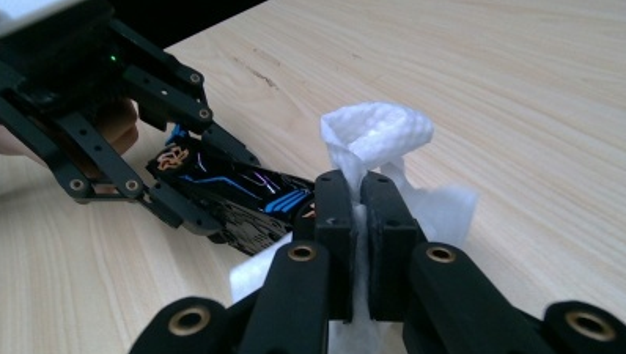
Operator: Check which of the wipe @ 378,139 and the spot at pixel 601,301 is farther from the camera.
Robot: the spot at pixel 601,301
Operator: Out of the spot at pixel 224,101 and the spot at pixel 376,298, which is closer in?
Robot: the spot at pixel 376,298
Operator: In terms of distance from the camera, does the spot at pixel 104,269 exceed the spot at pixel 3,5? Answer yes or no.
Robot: yes
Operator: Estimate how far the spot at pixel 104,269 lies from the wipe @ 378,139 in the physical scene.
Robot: 0.201 m
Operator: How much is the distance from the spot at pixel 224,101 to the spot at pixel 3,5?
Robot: 0.207 m
